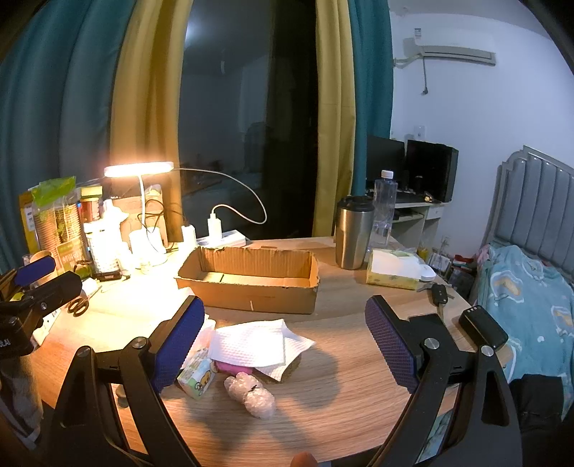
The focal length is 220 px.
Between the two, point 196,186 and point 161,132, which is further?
point 196,186

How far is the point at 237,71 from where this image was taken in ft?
2.818

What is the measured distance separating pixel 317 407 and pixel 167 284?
39.7 centimetres

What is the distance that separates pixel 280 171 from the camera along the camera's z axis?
1.126 m

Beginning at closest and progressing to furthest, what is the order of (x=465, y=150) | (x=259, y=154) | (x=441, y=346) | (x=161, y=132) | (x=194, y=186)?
(x=441, y=346) < (x=161, y=132) < (x=194, y=186) < (x=259, y=154) < (x=465, y=150)

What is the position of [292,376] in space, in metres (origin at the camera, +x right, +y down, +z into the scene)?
(0.012, 0.194, 0.261)

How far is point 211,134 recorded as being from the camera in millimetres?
865

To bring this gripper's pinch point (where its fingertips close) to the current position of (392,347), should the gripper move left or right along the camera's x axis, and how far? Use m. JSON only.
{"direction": "right", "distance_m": 0.044}

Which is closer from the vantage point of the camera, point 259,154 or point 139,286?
point 139,286

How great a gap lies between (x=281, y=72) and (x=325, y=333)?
3.994 ft

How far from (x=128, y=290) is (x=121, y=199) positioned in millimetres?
248

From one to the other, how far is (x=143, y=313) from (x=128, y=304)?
0.175 ft

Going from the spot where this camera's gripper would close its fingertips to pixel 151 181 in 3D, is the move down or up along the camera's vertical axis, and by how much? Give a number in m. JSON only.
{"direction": "up", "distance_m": 0.204}

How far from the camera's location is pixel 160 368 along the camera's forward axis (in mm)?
61

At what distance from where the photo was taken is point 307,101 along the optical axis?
1057mm

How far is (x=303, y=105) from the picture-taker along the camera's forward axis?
1.060 m

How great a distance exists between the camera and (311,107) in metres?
1.069

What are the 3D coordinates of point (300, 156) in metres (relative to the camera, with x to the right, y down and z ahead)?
(0.092, -0.430, 1.149)

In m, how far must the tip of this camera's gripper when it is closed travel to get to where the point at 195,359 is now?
0.193

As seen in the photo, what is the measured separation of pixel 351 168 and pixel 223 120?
670 mm

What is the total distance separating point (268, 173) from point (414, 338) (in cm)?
110.2

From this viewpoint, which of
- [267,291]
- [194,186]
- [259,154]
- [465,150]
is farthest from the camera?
[465,150]

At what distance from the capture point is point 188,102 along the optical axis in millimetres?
743

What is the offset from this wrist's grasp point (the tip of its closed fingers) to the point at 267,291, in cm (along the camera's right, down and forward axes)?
(-2.7, 5.5, 22.2)

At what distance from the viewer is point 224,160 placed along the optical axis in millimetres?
951

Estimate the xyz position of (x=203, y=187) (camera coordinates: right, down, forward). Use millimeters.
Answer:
(-345, -208, 902)

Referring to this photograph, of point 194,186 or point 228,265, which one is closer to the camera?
point 228,265
